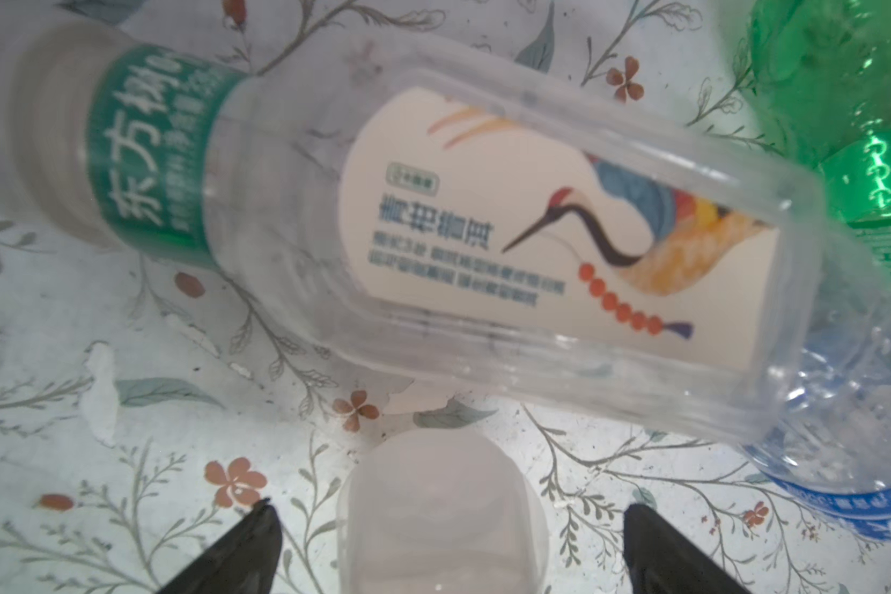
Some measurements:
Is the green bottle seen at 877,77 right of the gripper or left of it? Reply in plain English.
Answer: Should be right.
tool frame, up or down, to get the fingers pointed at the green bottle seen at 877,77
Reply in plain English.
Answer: It's up in the gripper's frame.
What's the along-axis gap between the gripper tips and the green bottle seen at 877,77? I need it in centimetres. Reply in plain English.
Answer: Roughly 5.1 cm ahead of the tips.
